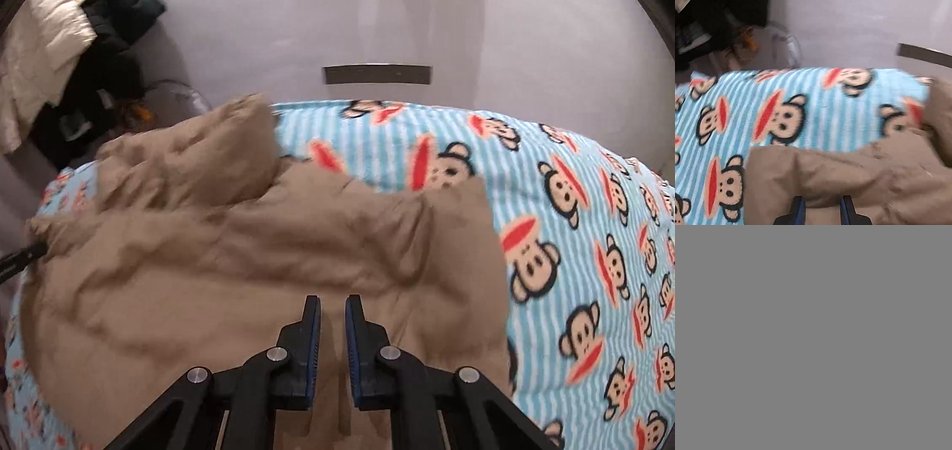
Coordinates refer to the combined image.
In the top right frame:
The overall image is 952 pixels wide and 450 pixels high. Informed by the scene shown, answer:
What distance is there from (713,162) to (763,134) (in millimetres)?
86

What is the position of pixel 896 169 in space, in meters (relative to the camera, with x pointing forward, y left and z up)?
(0.132, -0.067, -0.044)

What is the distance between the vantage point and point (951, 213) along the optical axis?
98 millimetres

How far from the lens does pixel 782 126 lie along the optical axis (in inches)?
9.61

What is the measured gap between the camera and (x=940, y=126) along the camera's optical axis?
0.541 ft

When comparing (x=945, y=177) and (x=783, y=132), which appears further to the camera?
(x=783, y=132)

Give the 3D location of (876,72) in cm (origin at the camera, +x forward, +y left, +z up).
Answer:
(27.3, -9.9, 6.6)

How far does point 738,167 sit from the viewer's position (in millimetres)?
218

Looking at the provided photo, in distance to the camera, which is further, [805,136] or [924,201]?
[805,136]

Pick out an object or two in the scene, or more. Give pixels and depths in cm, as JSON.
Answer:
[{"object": "padded tan jacket", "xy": [925, 188], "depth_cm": 11.6}]

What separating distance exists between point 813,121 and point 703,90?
0.230m

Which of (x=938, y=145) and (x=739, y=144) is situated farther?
(x=739, y=144)

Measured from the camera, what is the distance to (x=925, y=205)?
0.352 ft

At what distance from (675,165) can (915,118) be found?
0.361 metres

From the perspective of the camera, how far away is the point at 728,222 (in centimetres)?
17.3

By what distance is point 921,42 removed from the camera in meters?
0.823

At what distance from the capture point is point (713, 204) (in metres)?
0.188

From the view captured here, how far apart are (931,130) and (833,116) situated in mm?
123
